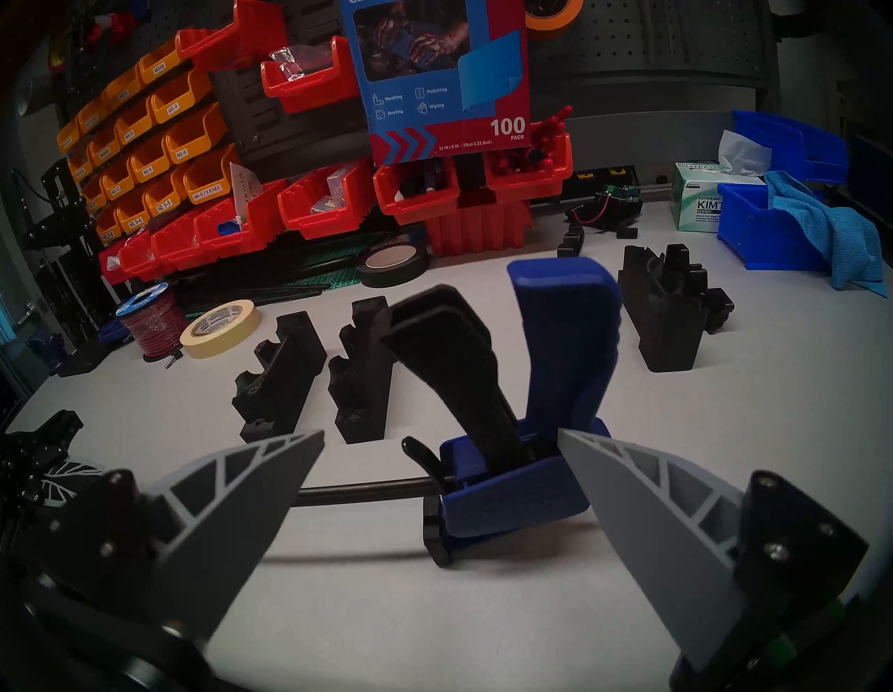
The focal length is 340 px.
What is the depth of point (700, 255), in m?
0.389
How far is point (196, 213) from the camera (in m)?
0.558
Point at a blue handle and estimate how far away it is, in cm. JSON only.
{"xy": [569, 296], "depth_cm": 8.8}
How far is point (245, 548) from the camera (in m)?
0.068
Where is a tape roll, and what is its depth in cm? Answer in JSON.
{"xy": [196, 335], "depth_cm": 45.9}
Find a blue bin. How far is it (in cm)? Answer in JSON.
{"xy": [764, 236], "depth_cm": 31.7}
